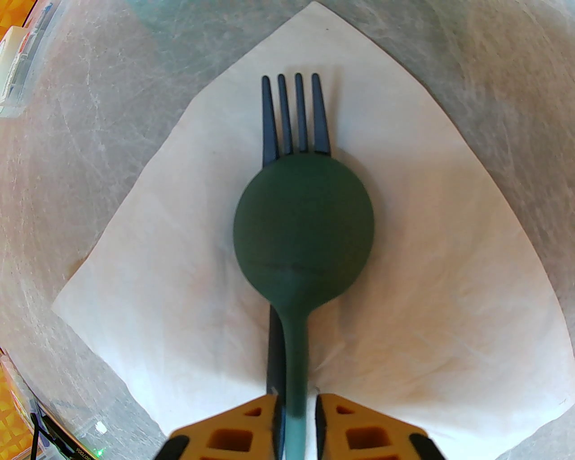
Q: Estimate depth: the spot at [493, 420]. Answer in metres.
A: about 0.086 metres
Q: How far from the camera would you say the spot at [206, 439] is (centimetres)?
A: about 6.0 centimetres
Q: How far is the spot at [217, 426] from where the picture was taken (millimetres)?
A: about 67 millimetres
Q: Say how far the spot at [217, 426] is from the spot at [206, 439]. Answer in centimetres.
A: about 0.7 centimetres
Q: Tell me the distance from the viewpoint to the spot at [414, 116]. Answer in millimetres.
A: about 82 millimetres
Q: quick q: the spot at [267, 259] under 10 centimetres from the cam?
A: yes
